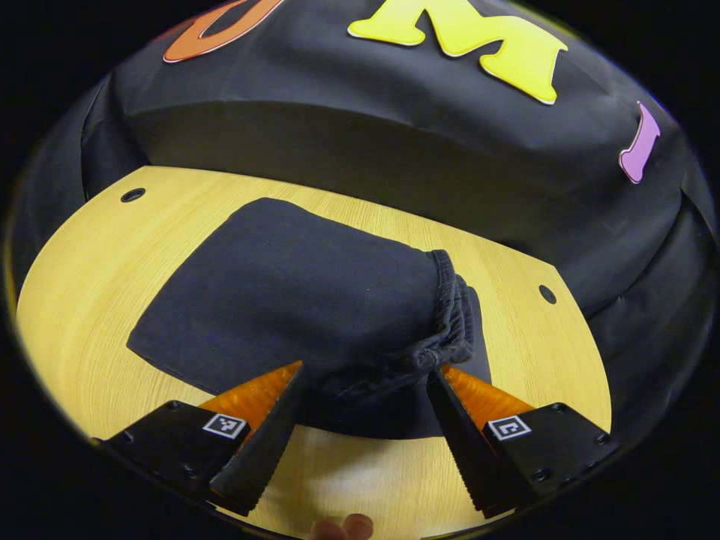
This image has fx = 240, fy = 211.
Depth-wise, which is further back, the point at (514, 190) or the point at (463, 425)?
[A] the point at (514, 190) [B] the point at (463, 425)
A

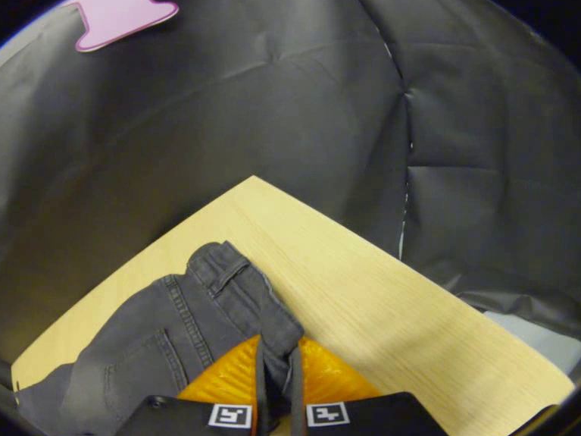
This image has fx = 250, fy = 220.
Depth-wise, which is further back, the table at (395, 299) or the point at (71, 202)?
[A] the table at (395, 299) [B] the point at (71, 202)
B

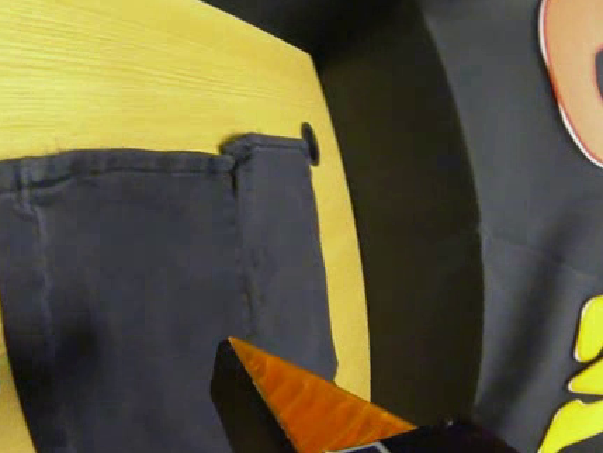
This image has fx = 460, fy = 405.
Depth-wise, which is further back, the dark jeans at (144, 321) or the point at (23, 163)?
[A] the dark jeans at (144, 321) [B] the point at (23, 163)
A

